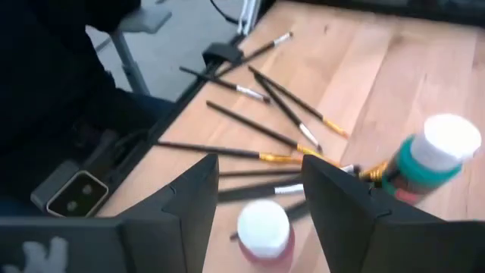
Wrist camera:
camera range to the red paint bottle at (x=264, y=227) - 5 inches
